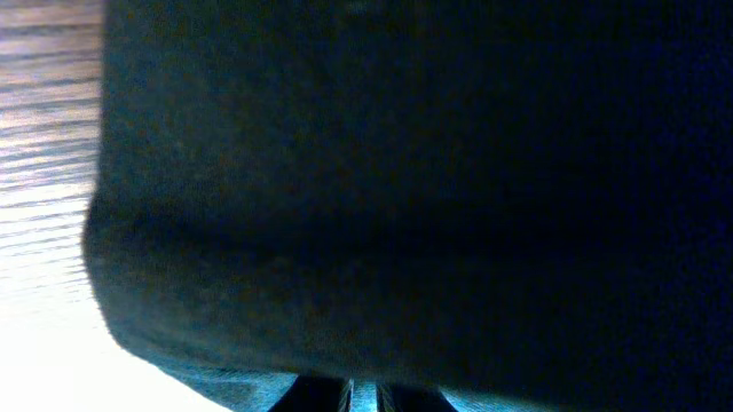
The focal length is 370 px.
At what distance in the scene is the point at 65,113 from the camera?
0.211ft

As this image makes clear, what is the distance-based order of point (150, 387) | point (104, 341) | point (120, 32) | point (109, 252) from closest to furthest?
point (120, 32) → point (109, 252) → point (104, 341) → point (150, 387)

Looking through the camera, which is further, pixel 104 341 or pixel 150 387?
pixel 150 387

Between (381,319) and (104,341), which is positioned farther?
(104,341)

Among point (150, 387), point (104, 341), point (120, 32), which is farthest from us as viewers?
point (150, 387)

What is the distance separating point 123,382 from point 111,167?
107mm

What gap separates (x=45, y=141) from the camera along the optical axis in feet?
0.220

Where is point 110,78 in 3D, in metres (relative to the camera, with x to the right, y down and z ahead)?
(-0.043, -0.021, 0.061)

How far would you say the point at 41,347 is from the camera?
11.3cm

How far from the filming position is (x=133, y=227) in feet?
0.272

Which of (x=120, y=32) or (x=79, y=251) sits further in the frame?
(x=79, y=251)

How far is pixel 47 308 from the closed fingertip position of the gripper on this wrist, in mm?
87

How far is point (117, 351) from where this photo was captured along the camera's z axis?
0.123m

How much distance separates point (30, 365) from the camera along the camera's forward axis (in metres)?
0.119

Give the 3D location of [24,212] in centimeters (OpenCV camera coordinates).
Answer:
(-7.2, 0.1, 7.7)

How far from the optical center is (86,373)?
0.130 metres

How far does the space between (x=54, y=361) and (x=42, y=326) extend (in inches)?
0.90

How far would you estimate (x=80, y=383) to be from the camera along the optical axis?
0.439 ft

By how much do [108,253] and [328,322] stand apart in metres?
0.055

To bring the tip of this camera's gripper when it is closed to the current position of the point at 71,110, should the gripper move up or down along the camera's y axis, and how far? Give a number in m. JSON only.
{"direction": "up", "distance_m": 0.050}

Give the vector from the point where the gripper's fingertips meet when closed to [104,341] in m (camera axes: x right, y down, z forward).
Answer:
(-0.082, 0.009, 0.022)

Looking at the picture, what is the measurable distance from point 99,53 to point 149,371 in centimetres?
12.1

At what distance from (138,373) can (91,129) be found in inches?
4.22

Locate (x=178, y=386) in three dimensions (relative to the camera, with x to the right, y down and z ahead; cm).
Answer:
(-7.6, 7.2, 14.8)

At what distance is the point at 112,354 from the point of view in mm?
123

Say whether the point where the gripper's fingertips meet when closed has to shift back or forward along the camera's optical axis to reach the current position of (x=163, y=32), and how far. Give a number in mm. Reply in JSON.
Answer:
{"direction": "back", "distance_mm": 37}
